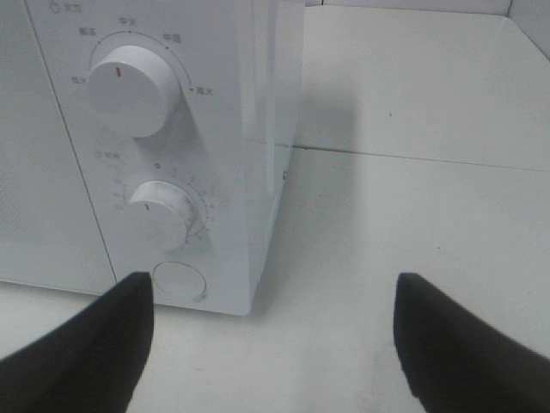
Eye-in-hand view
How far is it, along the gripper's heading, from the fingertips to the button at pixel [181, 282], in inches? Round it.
6 in
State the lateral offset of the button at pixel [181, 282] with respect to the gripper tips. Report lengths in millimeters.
59 mm left
